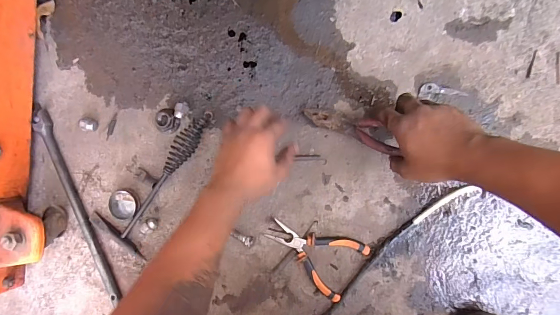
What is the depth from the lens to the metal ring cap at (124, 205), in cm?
55.8
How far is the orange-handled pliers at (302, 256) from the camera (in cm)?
50.7
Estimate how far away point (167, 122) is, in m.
0.527
